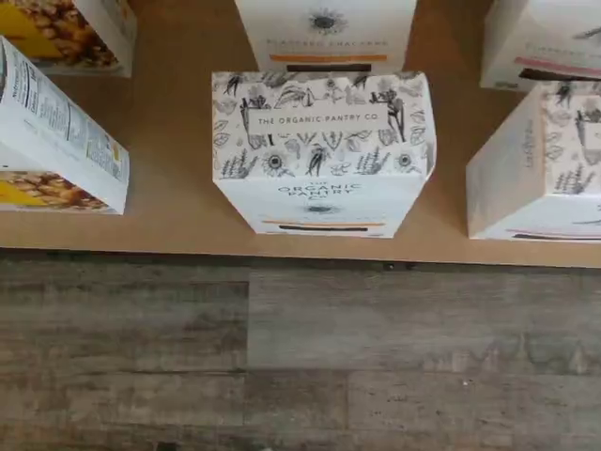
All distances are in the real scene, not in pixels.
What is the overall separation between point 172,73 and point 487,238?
315mm

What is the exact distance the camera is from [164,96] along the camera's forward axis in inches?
20.28

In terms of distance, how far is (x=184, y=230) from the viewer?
0.495 metres

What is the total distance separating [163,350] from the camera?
0.550 metres

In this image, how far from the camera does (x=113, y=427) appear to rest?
0.539 m

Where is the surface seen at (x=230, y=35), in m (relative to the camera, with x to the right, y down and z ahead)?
(-0.072, -0.184, 0.524)

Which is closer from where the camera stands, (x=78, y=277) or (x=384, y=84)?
(x=384, y=84)

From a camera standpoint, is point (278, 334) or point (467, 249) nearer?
point (467, 249)

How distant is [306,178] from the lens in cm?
31.5

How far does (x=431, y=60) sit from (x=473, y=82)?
4.2 cm

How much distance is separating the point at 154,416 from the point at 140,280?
131 millimetres

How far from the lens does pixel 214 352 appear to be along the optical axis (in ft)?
1.795

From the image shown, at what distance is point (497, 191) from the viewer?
0.394 meters

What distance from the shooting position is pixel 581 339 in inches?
20.94

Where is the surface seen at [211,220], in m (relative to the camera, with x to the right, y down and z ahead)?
(-0.085, -0.013, 0.495)

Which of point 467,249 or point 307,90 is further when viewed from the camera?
point 467,249

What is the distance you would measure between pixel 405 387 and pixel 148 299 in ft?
0.860

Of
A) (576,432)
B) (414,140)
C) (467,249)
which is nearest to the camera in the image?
(414,140)

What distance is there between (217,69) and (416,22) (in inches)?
7.39

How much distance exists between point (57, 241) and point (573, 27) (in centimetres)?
43.9

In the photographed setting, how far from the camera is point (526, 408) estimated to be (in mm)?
523

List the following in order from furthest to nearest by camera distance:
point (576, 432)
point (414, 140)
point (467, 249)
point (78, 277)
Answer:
point (78, 277)
point (576, 432)
point (467, 249)
point (414, 140)

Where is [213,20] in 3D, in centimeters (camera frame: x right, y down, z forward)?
(-8.8, -19.9, 52.7)
